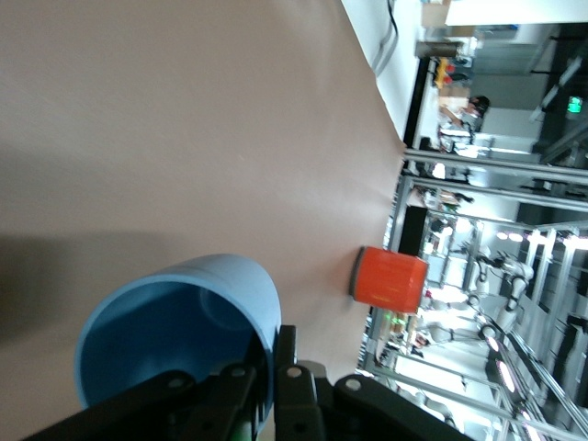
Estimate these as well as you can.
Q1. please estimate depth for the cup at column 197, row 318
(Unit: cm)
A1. Around 22.5 cm.

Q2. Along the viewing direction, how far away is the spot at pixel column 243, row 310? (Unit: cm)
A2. I'd say 13.6 cm.

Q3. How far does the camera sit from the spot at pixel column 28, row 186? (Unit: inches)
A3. Roughly 8.0 in from the viewpoint.

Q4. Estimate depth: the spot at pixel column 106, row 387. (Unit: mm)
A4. 152 mm, roughly.

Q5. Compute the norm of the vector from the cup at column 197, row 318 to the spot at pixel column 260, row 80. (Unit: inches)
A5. It's about 11.4 in.

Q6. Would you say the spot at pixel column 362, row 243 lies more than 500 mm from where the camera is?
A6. Yep

